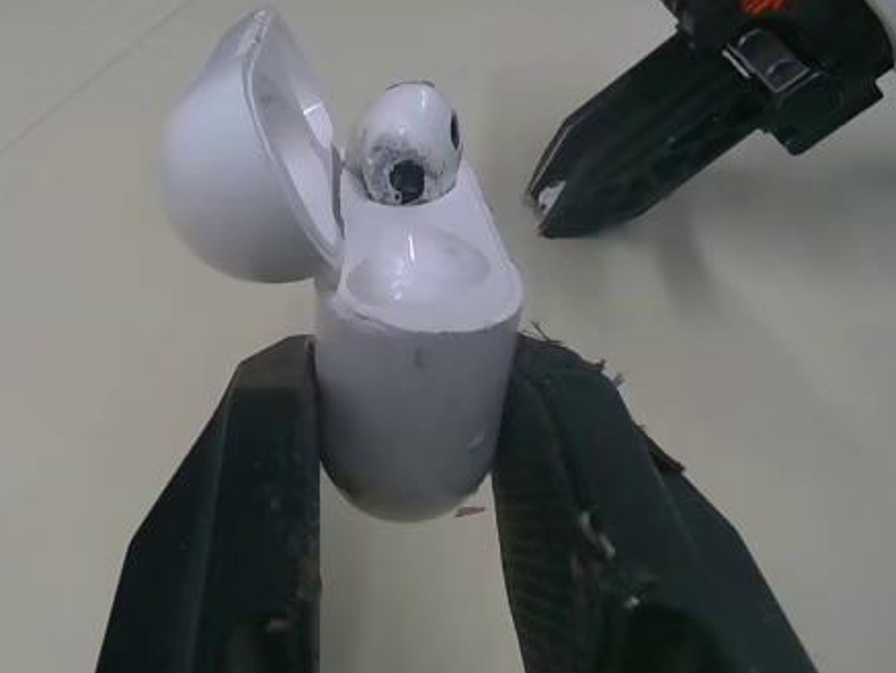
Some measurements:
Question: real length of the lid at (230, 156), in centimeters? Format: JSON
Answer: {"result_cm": 2.9}

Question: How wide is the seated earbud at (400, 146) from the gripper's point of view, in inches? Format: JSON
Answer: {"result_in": 0.5}

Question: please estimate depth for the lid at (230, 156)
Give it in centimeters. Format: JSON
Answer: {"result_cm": 7.2}

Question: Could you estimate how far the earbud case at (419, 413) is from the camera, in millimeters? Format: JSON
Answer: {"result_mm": 78}

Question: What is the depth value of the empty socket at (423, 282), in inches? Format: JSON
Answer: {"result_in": 3.0}

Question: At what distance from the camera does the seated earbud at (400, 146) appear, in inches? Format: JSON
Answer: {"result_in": 3.3}

